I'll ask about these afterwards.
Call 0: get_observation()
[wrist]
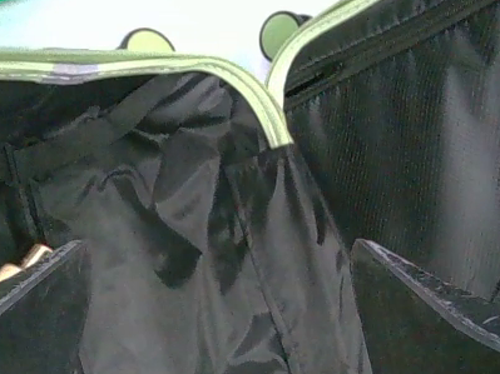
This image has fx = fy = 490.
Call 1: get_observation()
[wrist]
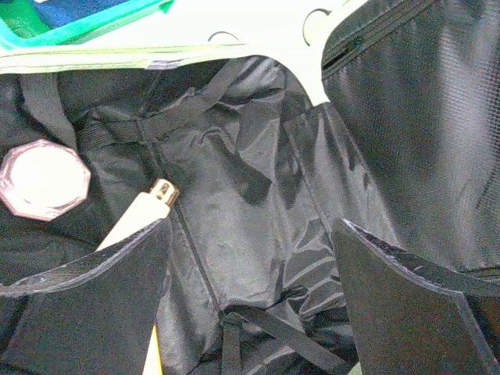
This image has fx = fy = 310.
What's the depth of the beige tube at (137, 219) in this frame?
29.3 cm
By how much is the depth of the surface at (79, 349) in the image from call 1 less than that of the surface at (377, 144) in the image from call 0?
36.4 cm
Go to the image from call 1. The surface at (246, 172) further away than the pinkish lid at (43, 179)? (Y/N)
Y
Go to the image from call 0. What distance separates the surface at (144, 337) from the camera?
40.0 cm
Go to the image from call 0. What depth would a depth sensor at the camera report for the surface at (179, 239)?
45.1 cm
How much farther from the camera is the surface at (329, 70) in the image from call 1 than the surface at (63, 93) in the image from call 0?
8.7 cm
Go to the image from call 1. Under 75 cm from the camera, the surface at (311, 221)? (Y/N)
Y
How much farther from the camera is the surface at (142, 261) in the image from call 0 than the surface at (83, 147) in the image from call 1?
11.5 cm
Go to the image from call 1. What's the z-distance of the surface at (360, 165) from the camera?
41.9 cm
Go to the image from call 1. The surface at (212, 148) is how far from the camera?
38.9 cm
